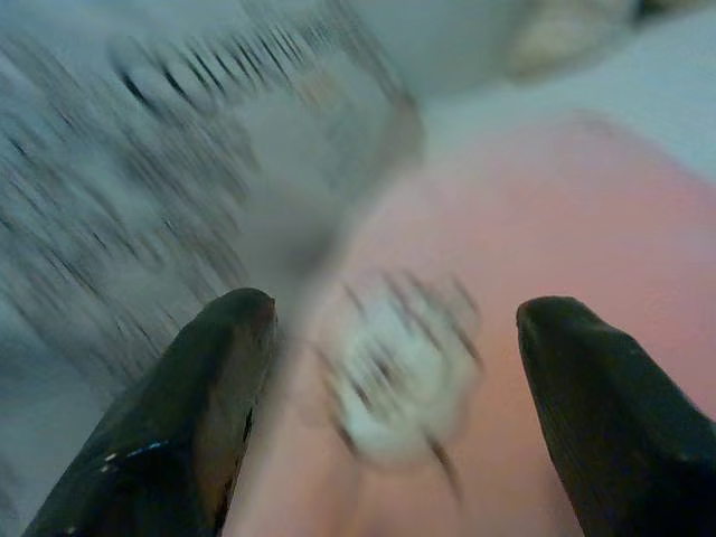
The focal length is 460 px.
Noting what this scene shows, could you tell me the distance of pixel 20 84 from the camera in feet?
0.854

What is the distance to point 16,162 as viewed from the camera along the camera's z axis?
23.6 centimetres

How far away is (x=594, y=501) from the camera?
0.072m

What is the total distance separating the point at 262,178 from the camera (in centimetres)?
42.2

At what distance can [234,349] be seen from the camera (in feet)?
0.253

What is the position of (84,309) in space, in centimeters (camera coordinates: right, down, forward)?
(-13.9, 2.0, 22.9)

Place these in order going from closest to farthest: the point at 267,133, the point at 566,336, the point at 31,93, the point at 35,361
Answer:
the point at 566,336 → the point at 35,361 → the point at 31,93 → the point at 267,133

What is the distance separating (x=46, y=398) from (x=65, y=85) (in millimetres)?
198

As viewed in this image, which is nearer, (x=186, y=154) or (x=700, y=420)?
(x=700, y=420)

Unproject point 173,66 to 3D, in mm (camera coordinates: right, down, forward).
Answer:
(-157, -172, 383)

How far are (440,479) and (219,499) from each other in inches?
3.20

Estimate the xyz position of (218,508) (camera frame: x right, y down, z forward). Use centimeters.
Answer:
(-2.2, 3.7, 7.0)

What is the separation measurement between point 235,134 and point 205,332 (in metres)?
0.371

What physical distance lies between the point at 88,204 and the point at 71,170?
22mm

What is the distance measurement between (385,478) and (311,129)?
48.5 centimetres

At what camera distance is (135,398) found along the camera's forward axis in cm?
6.4

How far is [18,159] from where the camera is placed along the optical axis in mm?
238

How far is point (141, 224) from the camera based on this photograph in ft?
0.930

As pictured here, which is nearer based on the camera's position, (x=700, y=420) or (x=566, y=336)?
(x=700, y=420)

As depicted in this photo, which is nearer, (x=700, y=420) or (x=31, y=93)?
(x=700, y=420)

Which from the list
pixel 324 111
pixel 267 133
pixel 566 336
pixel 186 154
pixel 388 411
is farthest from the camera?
pixel 324 111

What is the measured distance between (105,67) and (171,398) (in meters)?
0.339

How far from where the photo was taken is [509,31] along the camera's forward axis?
0.848 metres
